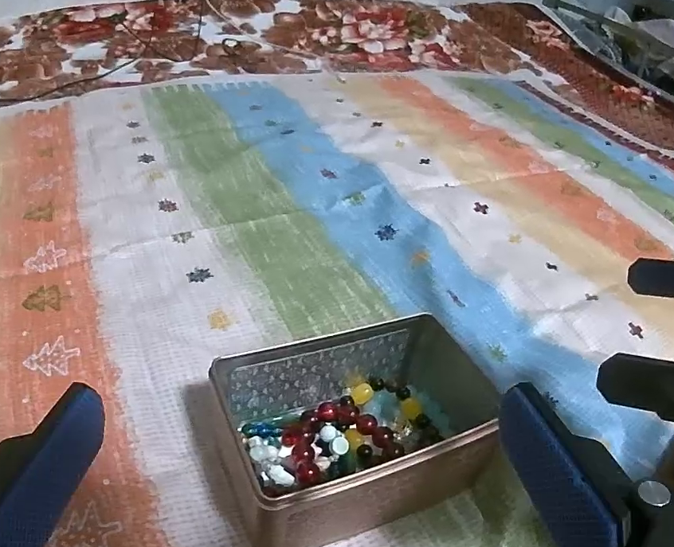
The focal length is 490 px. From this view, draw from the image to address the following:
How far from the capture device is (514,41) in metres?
1.192

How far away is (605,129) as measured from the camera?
36.09 inches

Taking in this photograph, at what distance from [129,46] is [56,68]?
167mm

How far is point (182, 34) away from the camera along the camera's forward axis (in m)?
0.928

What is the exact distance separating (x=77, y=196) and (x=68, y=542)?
0.373m

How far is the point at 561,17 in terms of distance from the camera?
4.232 ft

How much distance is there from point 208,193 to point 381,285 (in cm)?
21.6

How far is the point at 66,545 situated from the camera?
0.658 ft

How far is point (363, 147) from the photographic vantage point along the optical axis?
0.633 metres

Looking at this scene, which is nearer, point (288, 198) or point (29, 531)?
point (29, 531)

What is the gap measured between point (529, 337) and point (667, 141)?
84.5cm

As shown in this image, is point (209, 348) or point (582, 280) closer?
point (209, 348)

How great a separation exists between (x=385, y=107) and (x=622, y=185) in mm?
413

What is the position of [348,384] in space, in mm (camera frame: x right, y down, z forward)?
(8, 73, 314)

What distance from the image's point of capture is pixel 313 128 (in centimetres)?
66.7

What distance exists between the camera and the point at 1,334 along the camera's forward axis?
30.8 cm

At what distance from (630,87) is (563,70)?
0.193 meters

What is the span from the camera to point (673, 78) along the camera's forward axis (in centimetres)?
115.4

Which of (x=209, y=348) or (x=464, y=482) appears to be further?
(x=209, y=348)

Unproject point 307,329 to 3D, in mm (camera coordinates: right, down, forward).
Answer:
(-22, 43, 375)

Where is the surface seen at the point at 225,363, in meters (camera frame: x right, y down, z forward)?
(-0.059, 0.048, 0.254)

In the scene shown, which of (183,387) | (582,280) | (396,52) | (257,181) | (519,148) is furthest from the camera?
(396,52)

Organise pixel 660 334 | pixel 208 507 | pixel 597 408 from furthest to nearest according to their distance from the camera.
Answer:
pixel 660 334
pixel 597 408
pixel 208 507
